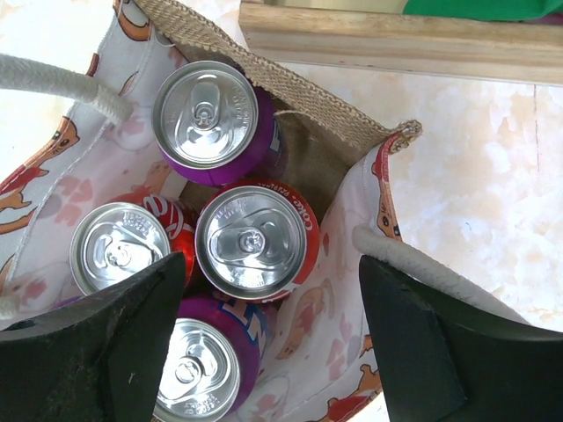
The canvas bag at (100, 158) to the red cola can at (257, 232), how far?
9.0 centimetres
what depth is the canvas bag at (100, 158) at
17.5 centimetres
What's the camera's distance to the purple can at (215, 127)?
16.8 centimetres
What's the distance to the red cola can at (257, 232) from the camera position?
16.3 centimetres
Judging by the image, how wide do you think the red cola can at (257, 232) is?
6.0 centimetres
